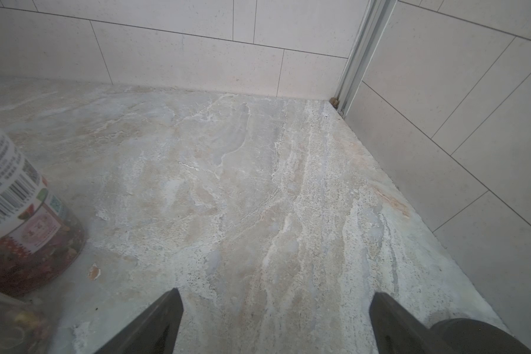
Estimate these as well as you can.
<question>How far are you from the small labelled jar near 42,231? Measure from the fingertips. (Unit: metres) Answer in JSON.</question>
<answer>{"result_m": 0.154}</answer>
